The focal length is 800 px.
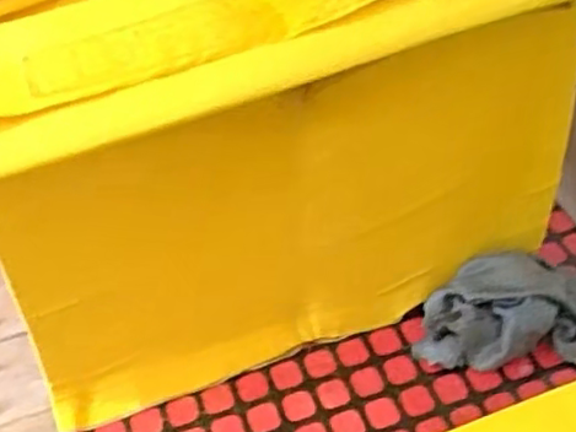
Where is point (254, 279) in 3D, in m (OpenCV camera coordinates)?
(-0.022, 0.043, 0.536)

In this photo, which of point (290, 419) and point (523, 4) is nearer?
point (523, 4)

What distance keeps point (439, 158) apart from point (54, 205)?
0.240 meters

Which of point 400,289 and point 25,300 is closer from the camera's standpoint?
point 25,300

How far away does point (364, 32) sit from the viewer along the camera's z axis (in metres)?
0.456

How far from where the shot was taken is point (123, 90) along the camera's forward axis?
0.405 m

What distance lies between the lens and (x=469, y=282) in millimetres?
580

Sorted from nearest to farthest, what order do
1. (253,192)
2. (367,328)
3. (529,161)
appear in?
1. (253,192)
2. (529,161)
3. (367,328)

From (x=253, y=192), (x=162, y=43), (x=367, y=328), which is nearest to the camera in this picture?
(x=162, y=43)

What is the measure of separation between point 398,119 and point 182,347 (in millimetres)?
212

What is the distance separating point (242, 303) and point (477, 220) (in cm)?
17.3

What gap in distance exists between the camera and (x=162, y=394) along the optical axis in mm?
554

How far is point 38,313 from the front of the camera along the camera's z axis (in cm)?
48.4

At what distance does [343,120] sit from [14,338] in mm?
715

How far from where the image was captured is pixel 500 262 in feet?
1.891

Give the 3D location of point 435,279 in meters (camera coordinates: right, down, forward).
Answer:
(0.108, 0.046, 0.582)

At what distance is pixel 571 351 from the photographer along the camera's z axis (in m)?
0.558

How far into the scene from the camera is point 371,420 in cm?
53.9

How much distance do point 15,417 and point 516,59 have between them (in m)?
0.941

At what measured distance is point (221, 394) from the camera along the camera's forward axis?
56.2 cm

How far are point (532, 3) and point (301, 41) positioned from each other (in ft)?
0.510

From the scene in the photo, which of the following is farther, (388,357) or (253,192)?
(388,357)

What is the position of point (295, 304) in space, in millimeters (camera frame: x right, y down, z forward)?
(5, 63, 562)
